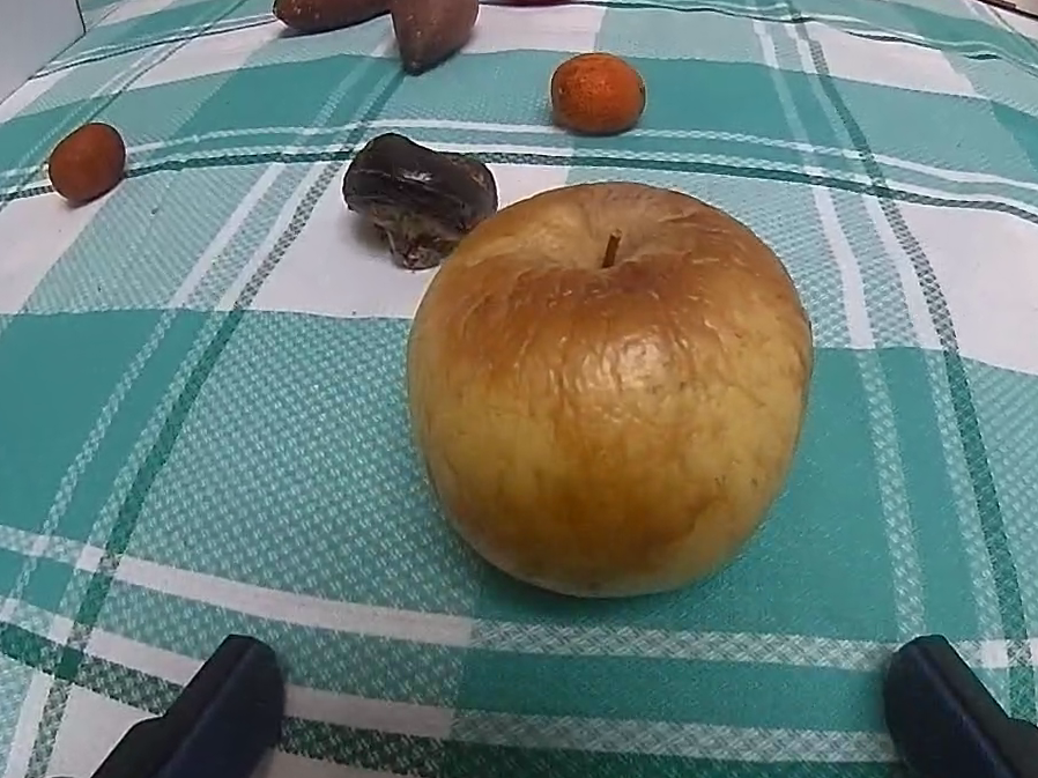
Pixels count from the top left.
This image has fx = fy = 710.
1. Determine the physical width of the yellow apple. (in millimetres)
57 mm
